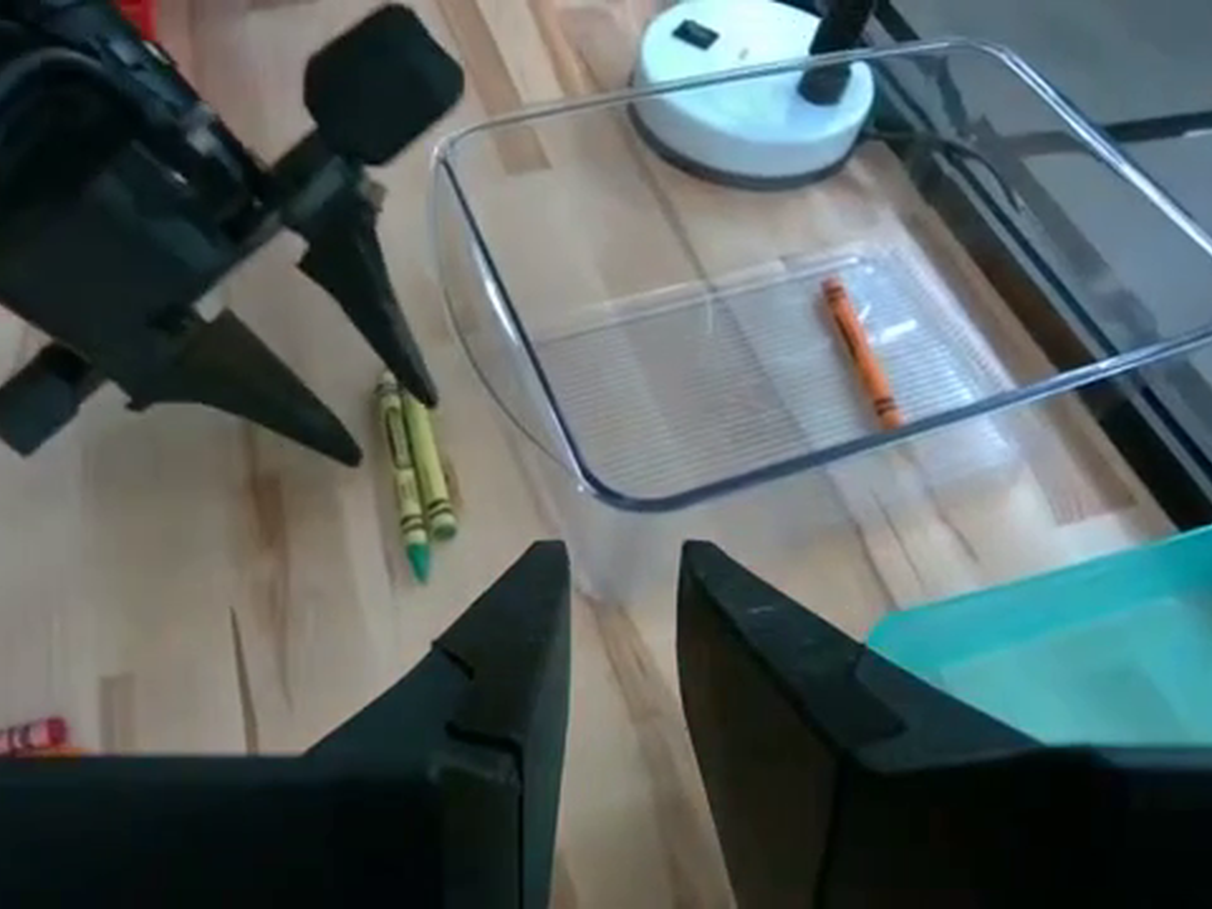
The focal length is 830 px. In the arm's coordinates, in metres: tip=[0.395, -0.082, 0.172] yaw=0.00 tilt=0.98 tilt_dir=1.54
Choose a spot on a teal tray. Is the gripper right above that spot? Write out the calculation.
Teal tray: at (1190, 642)
Where the gripper would land: (573, 837)
Gap right in the image ≈ 0.227 m
Gap up in the image ≈ 0.065 m
Image right, in the arm's axes = (cos(yaw), sin(yaw)) = (cos(0.00), sin(0.00)) = (1.000, 0.000)
Image up, in the arm's axes = (-sin(yaw), cos(yaw)) = (0.000, 1.000)
Move = gap right × image right + gap up × image up = 0.227 × (1.000, 0.000) + 0.065 × (0.000, 1.000) = (0.227, 0.065) m
Goal = tip + move = (0.395, -0.082) + (0.227, 0.065) = (0.622, -0.017) m
Distance to move = √(0.227² + 0.065²) = 0.236 m
Lined up (within 0.02 m)? 0.236 ≥ 0.02, so no
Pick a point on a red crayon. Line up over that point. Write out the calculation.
Red crayon: at (29, 736)
Where the gripper would land: (573, 837)
Gap right in the image ≈ -0.168 m
Gap up in the image ≈ 0.024 m
Image right, in the arm's axes = (cos(yaw), sin(yaw)) = (cos(0.00), sin(0.00)) = (1.000, 0.000)
Image up, in the arm's axes = (-sin(yaw), cos(yaw)) = (0.000, 1.000)
Move = gap right × image right + gap up × image up = -0.168 × (1.000, 0.000) + 0.024 × (0.000, 1.000) = (-0.168, 0.024) m
Goal = tip + move = (0.395, -0.082) + (-0.168, 0.024) = (0.227, -0.058) m
Distance to move = √((-0.168)² + 0.024²) = 0.170 m
Lined up before moving (within 0.02 m)? 0.170 ≥ 0.02, so no
